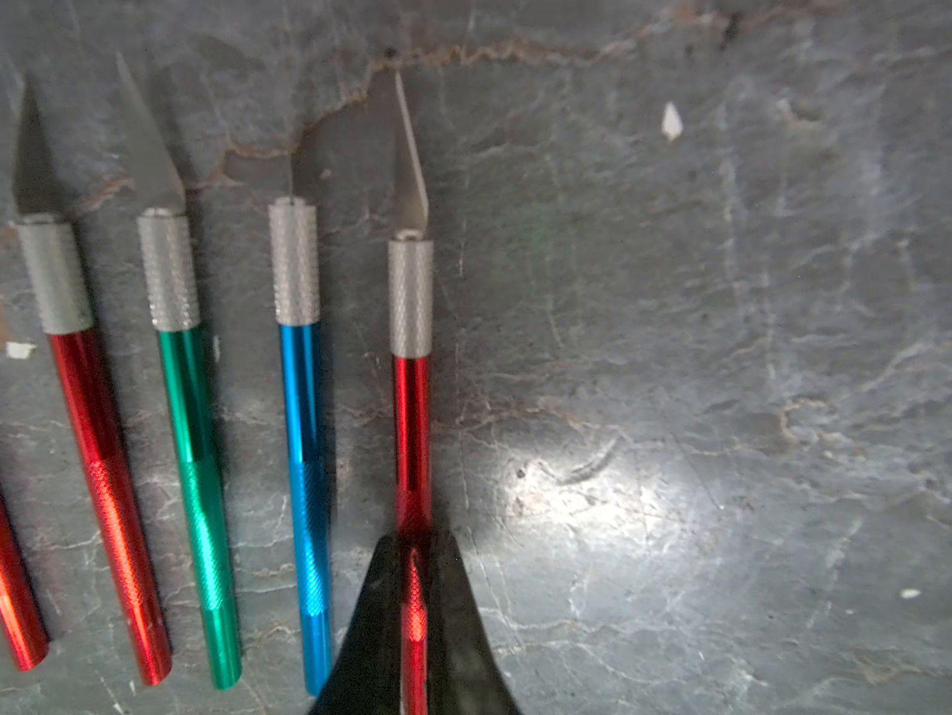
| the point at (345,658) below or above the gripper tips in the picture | Below. |
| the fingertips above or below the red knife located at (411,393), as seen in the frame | Below. |
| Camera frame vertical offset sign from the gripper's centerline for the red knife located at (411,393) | Up. |
